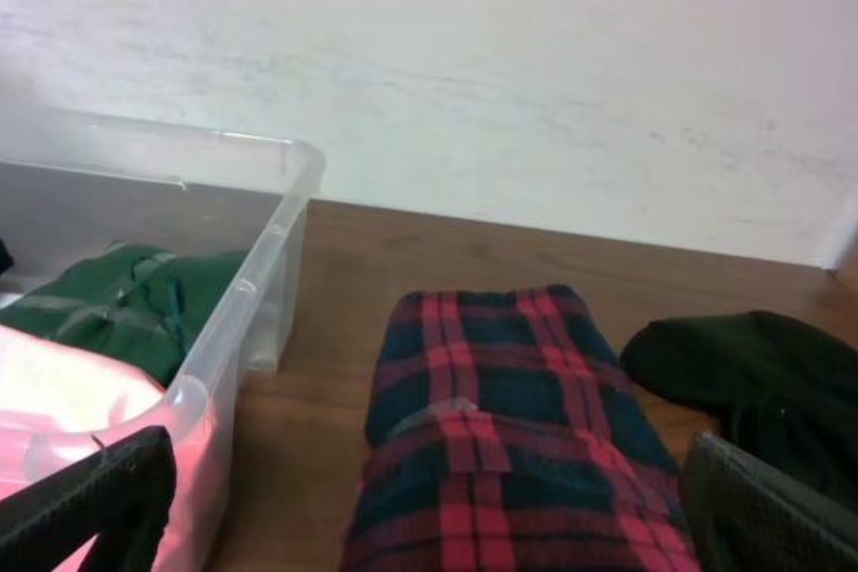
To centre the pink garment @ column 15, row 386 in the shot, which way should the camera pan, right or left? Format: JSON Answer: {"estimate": "left"}
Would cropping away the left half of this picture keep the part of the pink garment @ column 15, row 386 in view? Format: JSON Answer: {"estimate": "no"}
